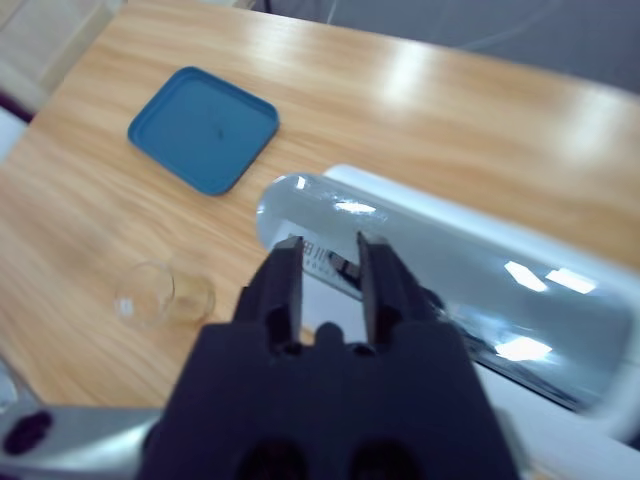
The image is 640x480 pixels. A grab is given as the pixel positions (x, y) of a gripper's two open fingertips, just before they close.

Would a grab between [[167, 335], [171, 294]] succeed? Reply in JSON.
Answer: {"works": true}

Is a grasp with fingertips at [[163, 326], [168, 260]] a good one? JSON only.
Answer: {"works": true}

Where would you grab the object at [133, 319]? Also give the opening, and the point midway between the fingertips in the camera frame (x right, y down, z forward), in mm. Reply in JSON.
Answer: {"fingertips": [[159, 329], [173, 262]], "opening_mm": 90, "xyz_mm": [-216, 54, 396]}

